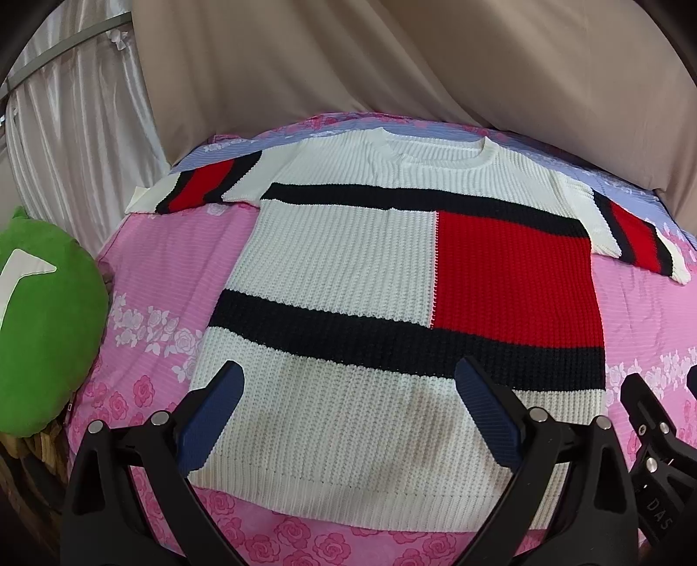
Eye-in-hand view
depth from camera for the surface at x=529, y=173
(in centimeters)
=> Its depth is about 35.4 centimeters.
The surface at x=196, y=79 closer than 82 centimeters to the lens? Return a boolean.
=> True
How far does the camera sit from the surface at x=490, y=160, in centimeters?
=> I'd estimate 37.4 centimeters.
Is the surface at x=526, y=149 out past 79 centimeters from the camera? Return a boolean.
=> False
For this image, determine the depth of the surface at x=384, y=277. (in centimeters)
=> Roughly 26.8 centimeters from the viewpoint.
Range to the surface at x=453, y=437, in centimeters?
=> Roughly 17.8 centimeters from the viewpoint.
